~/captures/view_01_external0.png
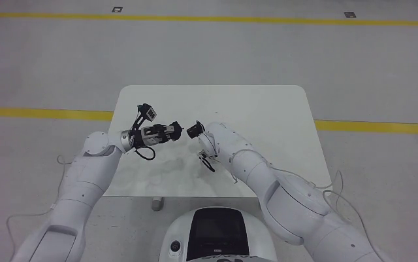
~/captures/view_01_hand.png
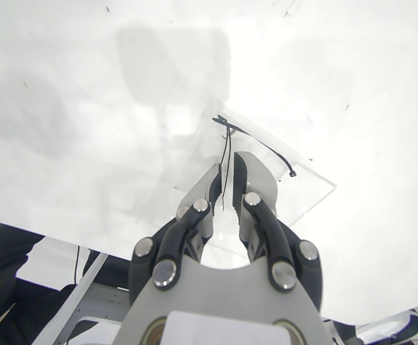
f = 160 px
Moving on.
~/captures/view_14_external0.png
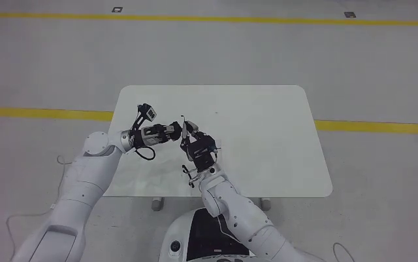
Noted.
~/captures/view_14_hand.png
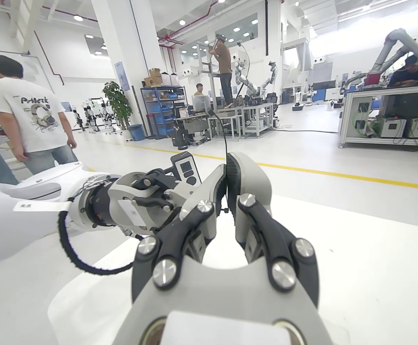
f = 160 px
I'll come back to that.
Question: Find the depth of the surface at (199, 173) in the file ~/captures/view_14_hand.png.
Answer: 255.1 cm

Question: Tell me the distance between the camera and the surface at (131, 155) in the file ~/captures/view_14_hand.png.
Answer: 386.4 cm

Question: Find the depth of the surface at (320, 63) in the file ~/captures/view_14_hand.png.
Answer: 485.9 cm

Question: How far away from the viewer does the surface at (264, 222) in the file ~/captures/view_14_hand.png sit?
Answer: 7.3 cm

